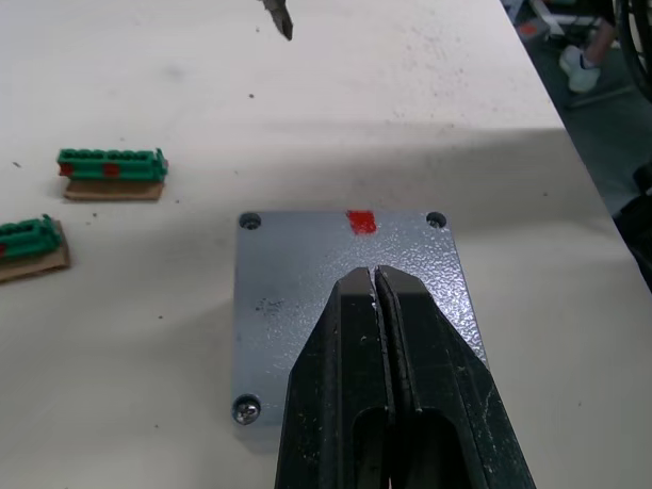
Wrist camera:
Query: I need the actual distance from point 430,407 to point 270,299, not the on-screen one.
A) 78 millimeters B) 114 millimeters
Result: A
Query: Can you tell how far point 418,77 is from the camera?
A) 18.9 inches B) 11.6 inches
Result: B
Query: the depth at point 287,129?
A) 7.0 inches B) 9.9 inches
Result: B
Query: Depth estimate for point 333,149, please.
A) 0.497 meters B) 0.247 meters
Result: B
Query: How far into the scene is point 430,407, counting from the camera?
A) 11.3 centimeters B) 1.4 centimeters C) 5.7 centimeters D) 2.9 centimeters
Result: C
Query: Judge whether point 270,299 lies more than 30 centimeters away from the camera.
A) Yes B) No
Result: B
